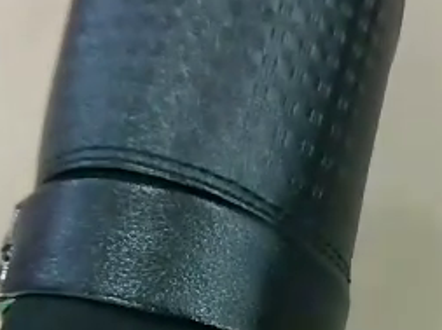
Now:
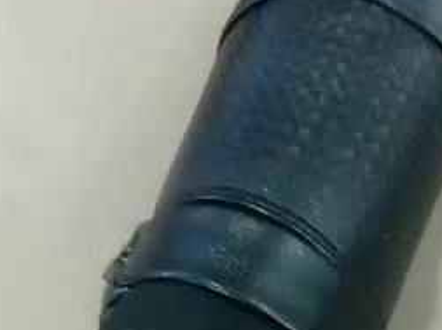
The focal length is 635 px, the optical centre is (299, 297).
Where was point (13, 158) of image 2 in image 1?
[30, 128]
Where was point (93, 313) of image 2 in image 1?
hidden
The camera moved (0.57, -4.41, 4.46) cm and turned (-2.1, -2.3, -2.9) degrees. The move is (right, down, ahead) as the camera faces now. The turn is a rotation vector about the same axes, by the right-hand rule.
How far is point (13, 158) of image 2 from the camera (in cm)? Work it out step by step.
In image 1: (30, 128)
Lens distortion: too large to triangulate
Estimated depth ≈ 26.6 cm
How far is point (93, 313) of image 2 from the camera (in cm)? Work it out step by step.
In image 1: hidden, so can't triangulate
Estimated depth ≈ 25.9 cm
